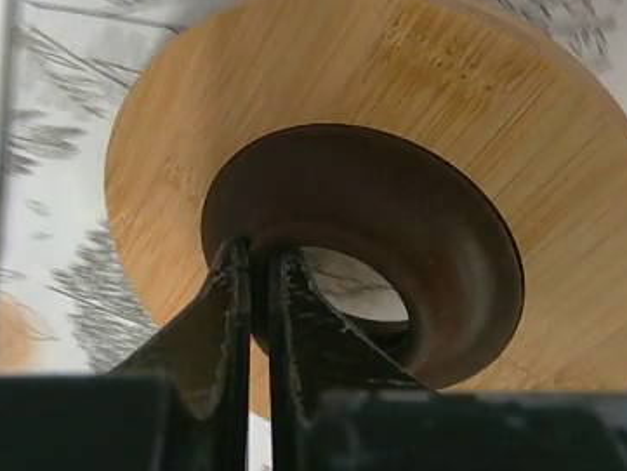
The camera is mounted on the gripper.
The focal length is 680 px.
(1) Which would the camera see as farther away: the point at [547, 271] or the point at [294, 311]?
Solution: The point at [547, 271].
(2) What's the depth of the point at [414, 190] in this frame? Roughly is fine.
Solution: Approximately 12 centimetres.
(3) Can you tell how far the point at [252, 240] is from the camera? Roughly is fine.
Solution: Approximately 14 centimetres.
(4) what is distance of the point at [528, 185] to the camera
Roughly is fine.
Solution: Approximately 12 centimetres.
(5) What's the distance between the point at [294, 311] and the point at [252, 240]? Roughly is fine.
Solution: Approximately 4 centimetres.
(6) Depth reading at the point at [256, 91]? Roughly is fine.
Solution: Approximately 13 centimetres.
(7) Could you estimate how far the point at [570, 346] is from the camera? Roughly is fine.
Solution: Approximately 14 centimetres.
